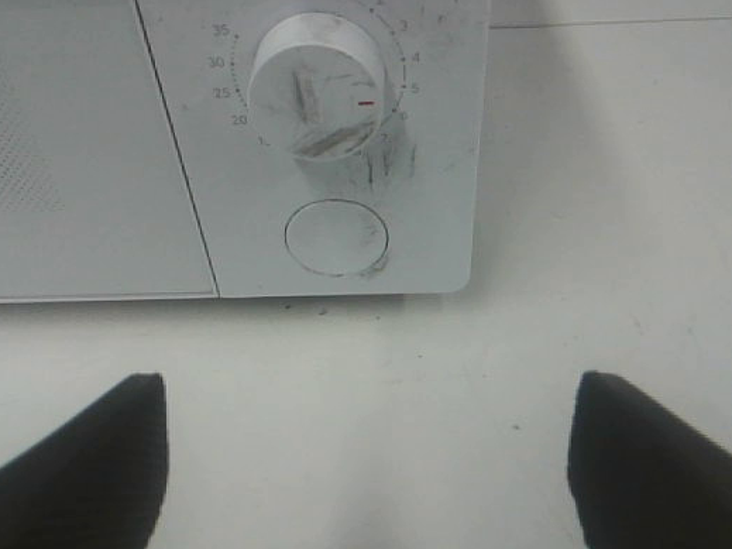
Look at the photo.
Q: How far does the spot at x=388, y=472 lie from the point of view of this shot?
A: The camera is 23.1 cm from the spot at x=388, y=472.
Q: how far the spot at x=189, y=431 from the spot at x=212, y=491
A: They're about 2.5 cm apart.
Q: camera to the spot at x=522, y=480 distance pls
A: It's roughly 22.8 cm from the lens.
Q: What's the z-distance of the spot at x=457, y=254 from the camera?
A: Close to 24.8 cm.
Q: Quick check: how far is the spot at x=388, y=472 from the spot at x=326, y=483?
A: My estimate is 2.0 cm.
